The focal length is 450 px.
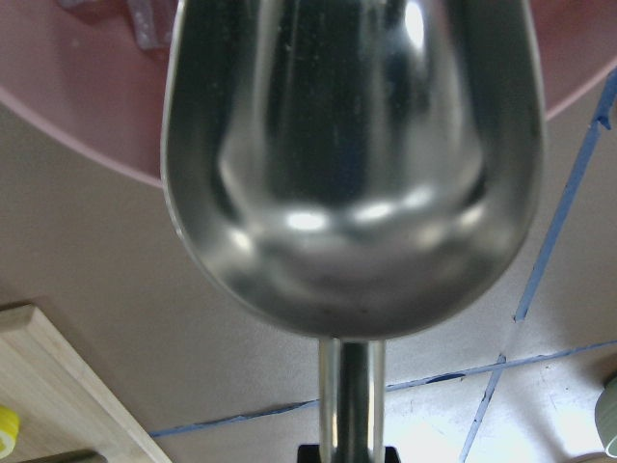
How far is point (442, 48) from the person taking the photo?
95 mm

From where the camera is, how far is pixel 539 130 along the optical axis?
4.25 inches

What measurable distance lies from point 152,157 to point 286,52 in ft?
0.198

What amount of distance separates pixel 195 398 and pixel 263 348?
8.4cm

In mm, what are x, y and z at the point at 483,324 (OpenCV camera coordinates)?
(150, 81, 384)

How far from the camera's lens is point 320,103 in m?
0.098

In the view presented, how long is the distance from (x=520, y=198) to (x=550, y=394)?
48.9cm

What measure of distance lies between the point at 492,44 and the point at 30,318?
28.9 centimetres

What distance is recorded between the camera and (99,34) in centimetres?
13.2

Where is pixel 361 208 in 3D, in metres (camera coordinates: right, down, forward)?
(0.012, -0.005, 0.107)

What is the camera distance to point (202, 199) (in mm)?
109

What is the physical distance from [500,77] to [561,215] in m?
0.251

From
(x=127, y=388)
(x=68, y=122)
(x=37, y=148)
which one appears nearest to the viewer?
(x=68, y=122)

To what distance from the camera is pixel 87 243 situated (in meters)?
0.255

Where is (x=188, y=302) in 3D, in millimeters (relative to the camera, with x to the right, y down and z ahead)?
(-82, 49, 301)

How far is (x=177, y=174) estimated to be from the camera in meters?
0.110

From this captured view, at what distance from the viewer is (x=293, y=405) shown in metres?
0.415

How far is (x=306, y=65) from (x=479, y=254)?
0.063 m

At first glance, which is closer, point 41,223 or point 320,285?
point 320,285

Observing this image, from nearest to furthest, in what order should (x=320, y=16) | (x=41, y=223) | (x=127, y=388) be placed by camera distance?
(x=320, y=16), (x=41, y=223), (x=127, y=388)

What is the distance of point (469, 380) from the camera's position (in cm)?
44.5

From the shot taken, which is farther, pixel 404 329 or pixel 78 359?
pixel 78 359
